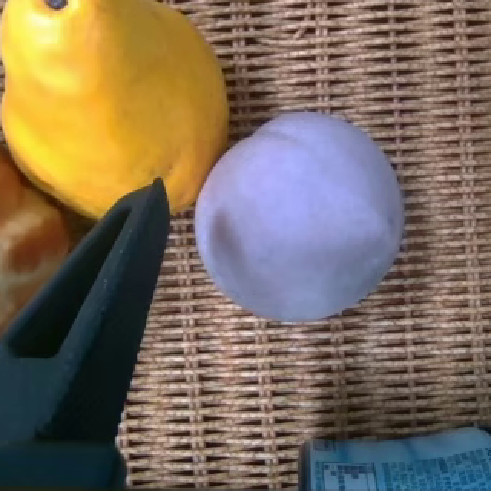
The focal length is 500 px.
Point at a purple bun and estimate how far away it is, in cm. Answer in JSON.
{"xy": [298, 215], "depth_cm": 14.4}
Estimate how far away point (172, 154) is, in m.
0.146
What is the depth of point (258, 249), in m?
0.147
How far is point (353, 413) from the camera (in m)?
0.196
